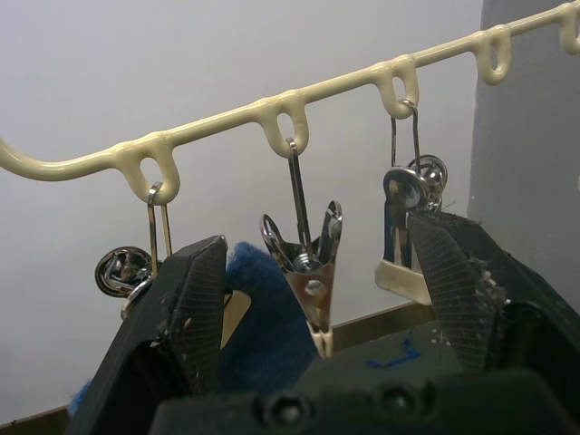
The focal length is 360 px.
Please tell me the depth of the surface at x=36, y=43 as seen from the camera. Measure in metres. approximately 0.483 metres
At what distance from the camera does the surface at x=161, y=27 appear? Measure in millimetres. approximately 510 millimetres
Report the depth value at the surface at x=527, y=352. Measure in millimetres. approximately 65 millimetres
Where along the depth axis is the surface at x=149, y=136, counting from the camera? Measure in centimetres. approximately 10.8 centimetres
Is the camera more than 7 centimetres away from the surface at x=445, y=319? yep
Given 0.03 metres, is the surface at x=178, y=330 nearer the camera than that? nope
